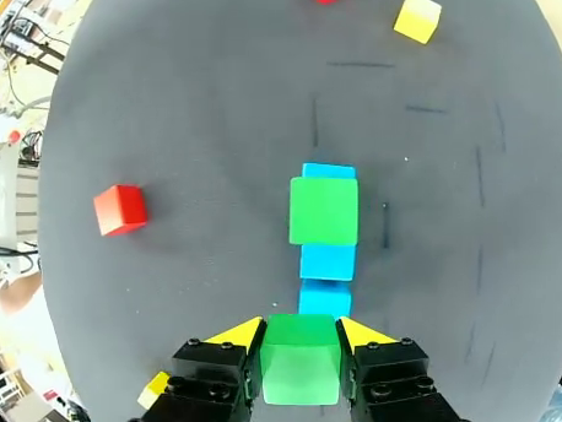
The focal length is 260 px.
which is deeper the green cube located at x=324, y=204 or the red cube located at x=120, y=207 The red cube
In this image, is the green cube located at x=324, y=204 narrower than 14 mm? True or false? False
